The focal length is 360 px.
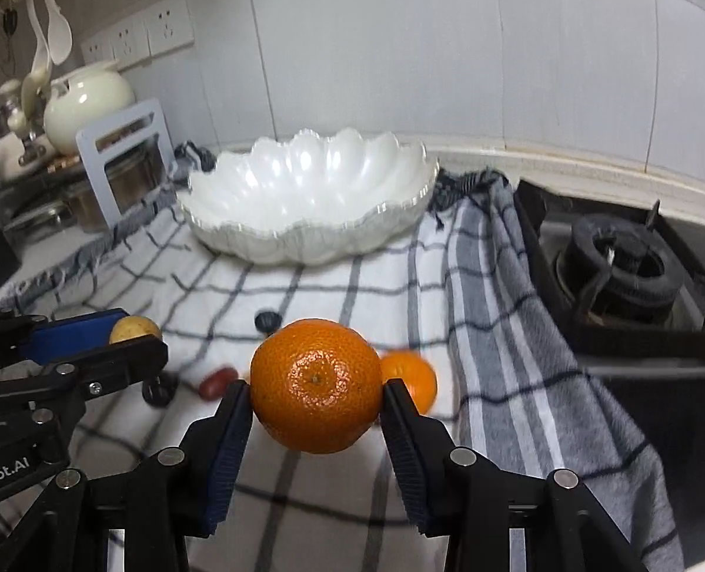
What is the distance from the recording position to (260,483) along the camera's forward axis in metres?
0.179

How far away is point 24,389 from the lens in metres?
0.070

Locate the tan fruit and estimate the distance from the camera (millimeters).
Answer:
(134, 330), 136 millimeters

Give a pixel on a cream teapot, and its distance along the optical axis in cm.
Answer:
(84, 107), 36.7 cm

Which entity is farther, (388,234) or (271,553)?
(388,234)

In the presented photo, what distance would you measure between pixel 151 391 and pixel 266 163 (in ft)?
1.142

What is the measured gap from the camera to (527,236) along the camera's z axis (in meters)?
0.279

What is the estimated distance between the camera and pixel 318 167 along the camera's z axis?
0.477m

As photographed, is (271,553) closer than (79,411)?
No

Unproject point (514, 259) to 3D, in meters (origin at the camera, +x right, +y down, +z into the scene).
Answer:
(0.126, -0.021, 0.262)

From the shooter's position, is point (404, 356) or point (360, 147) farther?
point (360, 147)

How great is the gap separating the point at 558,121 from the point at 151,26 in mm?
634

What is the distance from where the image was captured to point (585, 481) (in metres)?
0.147

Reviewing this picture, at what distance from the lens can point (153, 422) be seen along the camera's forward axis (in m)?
0.209

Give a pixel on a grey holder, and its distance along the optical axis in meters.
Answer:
(123, 168), 0.433 meters

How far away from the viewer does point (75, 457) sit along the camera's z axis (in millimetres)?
178

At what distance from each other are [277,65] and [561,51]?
0.400m

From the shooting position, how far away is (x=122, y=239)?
412 millimetres

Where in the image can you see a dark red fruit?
(217, 383)

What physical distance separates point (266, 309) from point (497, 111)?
0.401 meters

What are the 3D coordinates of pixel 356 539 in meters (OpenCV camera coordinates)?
(0.005, 0.129, 0.152)
